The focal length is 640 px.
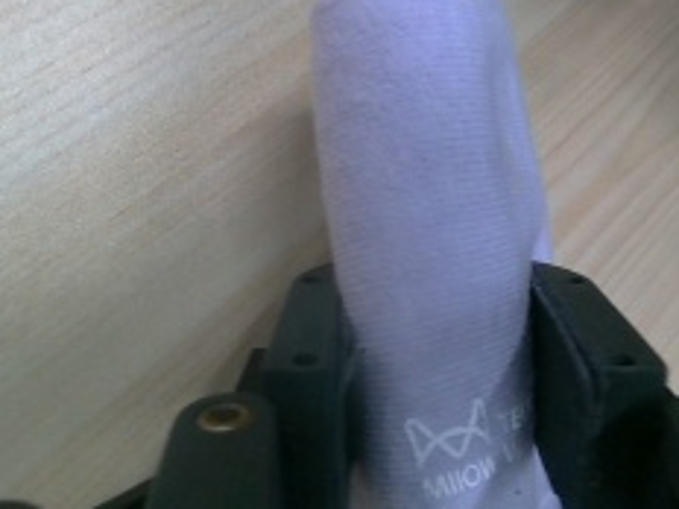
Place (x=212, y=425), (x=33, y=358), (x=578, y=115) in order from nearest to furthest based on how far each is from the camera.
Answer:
(x=212, y=425), (x=33, y=358), (x=578, y=115)

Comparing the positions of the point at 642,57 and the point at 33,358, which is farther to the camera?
the point at 642,57

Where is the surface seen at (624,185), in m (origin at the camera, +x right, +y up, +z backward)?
(0.071, 0.017, -0.153)

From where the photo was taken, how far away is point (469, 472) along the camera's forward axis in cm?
7.4

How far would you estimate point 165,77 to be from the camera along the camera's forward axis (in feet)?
0.34

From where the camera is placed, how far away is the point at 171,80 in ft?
0.34

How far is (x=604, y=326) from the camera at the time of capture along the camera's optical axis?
73mm

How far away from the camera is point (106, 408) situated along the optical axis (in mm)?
97

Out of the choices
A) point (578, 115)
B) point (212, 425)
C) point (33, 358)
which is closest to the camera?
point (212, 425)

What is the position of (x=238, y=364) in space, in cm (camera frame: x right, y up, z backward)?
(-1.7, -1.8, -10.7)

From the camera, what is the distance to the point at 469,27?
0.07 metres

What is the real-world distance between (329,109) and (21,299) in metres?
0.05

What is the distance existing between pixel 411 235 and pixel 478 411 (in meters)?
0.02

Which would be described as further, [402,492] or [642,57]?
[642,57]

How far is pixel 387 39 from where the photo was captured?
7.1 centimetres

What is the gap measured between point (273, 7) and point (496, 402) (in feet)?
0.25

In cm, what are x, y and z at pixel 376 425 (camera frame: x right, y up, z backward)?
(0.4, -2.0, -7.5)

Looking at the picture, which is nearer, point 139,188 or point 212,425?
point 212,425

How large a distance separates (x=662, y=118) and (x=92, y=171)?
0.456 feet

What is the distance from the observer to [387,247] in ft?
0.24

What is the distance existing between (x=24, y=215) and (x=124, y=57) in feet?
0.09

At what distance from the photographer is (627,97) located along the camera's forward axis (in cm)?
15.5

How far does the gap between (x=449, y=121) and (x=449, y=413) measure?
1.32 inches
